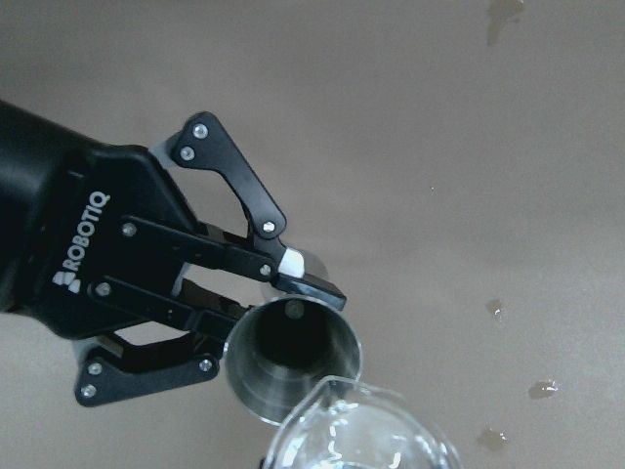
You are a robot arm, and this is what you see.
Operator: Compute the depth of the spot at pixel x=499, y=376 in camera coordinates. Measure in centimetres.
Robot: Approximately 33.2 centimeters.
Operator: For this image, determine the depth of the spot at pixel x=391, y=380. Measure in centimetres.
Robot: Approximately 34.2 centimeters.
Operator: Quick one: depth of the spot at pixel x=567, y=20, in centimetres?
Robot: Approximately 30.8 centimeters.
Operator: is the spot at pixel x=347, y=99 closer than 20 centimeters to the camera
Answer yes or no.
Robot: No.
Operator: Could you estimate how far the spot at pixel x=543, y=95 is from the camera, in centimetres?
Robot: Approximately 31.3 centimeters.
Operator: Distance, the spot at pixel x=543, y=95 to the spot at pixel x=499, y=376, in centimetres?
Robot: Approximately 20.3 centimeters.
